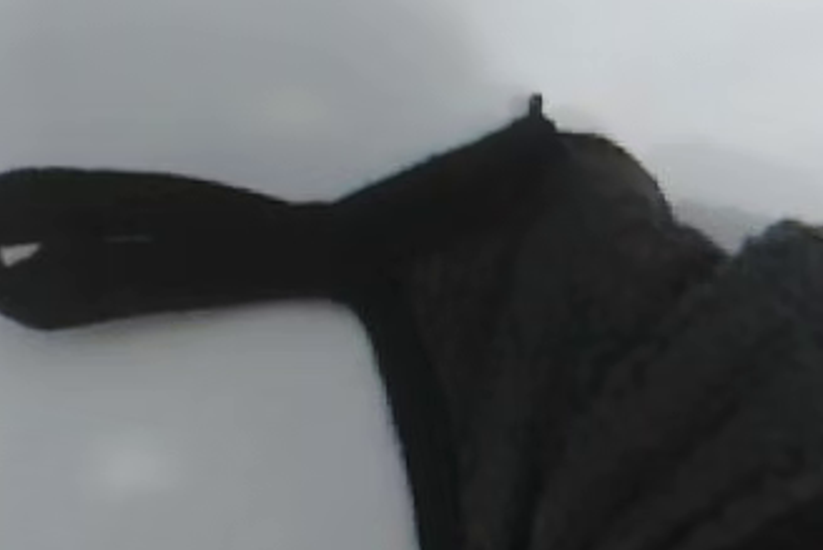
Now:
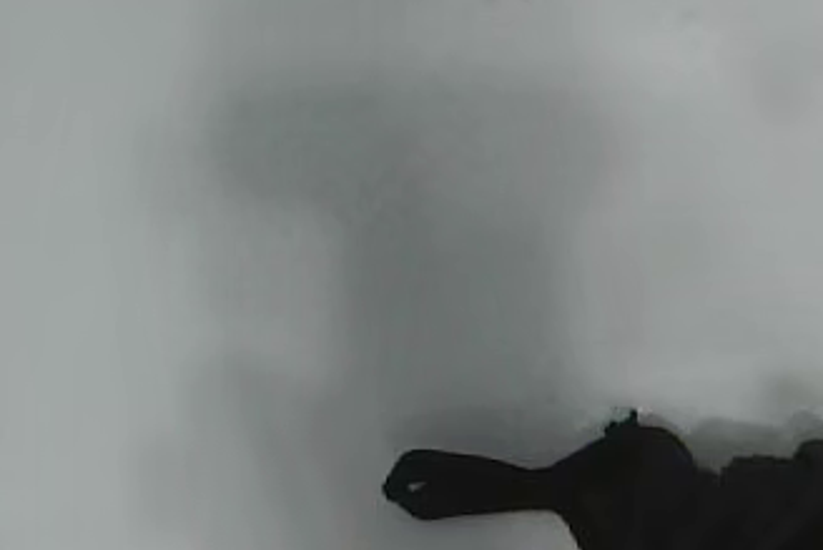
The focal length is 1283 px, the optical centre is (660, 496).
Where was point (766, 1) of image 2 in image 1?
out of view
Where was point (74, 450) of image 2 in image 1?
out of view
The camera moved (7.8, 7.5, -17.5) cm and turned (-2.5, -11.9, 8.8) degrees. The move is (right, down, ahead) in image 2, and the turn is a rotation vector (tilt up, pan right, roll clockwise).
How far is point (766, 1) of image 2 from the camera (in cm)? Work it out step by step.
Match in image 1: out of view, so can't triangulate
Estimated depth ≈ 27.9 cm
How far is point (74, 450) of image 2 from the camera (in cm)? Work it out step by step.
Match in image 1: out of view, so can't triangulate
Estimated depth ≈ 33.9 cm
